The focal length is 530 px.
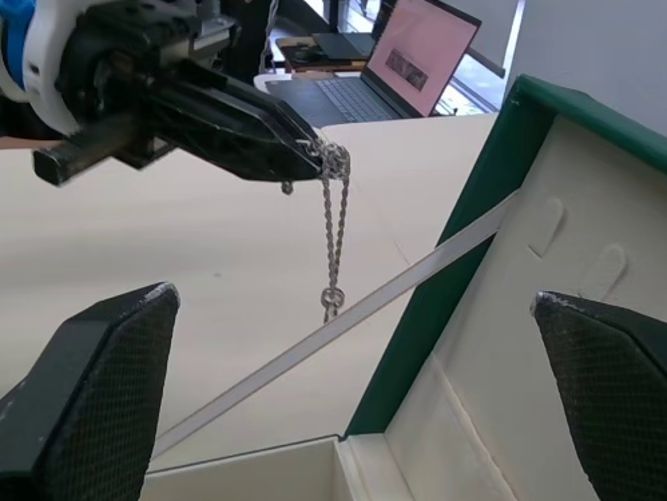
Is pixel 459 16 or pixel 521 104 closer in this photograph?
pixel 521 104

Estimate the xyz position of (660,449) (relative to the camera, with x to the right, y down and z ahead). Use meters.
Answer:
(0.043, 0.026, 0.068)

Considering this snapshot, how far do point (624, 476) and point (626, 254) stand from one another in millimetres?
95

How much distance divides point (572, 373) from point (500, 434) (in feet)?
0.382

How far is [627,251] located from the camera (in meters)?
0.154

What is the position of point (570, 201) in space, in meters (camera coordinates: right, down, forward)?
(0.079, -0.016, 0.175)

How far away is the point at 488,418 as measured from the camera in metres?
0.202

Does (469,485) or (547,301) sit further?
(469,485)

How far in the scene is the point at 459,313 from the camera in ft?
0.737

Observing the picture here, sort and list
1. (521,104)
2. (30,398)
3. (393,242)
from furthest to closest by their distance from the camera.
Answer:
(393,242) → (521,104) → (30,398)

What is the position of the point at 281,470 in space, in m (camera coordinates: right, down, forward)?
(-0.026, 0.110, 0.255)

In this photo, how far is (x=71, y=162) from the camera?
7.00 inches

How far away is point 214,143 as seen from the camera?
0.199 m

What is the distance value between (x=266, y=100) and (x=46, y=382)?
0.158 meters

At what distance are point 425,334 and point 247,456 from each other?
103 mm

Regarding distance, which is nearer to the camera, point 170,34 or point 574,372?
point 574,372

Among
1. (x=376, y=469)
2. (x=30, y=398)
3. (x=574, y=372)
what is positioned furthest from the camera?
(x=376, y=469)

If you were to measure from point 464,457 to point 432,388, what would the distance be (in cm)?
3.5

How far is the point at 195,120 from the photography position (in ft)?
0.643

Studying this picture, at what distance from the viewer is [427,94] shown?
1023 mm

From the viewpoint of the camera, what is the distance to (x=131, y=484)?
0.075 meters

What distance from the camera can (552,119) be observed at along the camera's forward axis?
19.0 centimetres

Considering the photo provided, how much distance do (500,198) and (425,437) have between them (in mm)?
114
